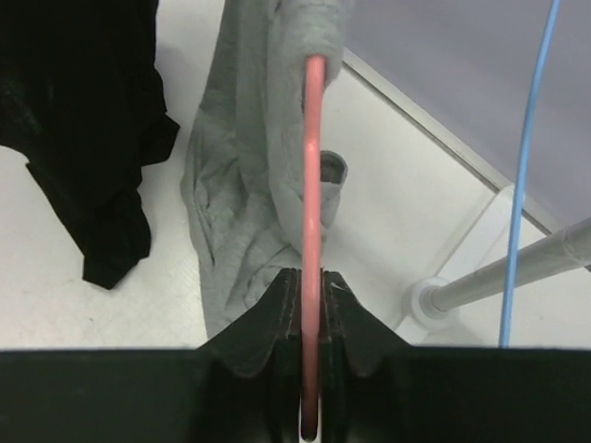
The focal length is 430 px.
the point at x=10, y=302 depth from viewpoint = 44.1 centimeters
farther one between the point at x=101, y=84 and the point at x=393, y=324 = the point at x=393, y=324
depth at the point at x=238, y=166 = 47.6 centimeters
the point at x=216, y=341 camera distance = 8.5 centimeters
